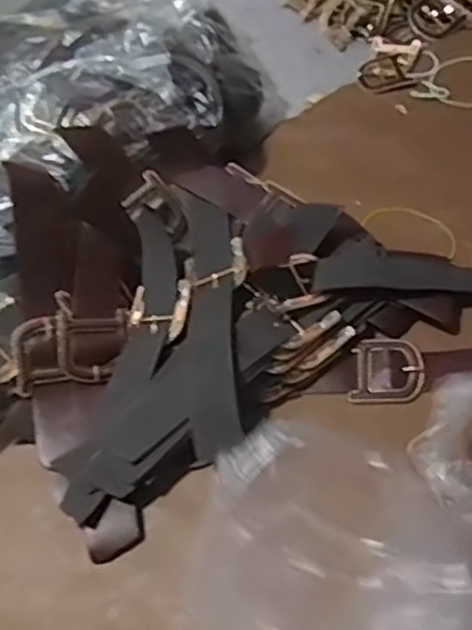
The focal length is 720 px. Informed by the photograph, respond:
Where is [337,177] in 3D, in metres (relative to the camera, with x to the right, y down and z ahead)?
(0.085, -0.114, 0.591)

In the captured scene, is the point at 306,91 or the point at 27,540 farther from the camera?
the point at 306,91

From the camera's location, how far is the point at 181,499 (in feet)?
1.507

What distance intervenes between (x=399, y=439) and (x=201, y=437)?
0.124 m

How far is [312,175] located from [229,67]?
0.383ft

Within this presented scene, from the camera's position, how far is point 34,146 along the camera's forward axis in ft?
1.756

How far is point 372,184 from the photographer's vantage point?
58.2 cm

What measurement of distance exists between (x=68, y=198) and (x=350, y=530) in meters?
0.331

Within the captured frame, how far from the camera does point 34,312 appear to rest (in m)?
0.509

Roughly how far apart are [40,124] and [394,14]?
0.383 m

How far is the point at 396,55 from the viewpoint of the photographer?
0.675 meters

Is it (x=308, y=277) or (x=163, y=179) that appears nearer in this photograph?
(x=308, y=277)

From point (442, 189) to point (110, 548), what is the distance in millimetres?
360

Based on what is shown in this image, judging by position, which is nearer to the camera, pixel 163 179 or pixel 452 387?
pixel 452 387

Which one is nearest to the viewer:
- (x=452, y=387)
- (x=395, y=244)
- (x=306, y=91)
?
(x=452, y=387)

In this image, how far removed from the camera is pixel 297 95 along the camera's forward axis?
0.679m

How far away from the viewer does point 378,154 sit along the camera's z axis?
594 millimetres

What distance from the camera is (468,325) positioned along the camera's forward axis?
1.626ft

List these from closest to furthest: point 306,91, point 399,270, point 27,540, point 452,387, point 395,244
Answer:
point 452,387, point 27,540, point 399,270, point 395,244, point 306,91

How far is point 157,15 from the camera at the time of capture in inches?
23.27

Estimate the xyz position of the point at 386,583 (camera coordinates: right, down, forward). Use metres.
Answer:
(0.056, 0.100, 0.262)

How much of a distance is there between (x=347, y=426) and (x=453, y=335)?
0.104 metres

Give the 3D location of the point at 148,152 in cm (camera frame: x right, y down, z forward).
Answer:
(-6.5, -12.4, 55.9)
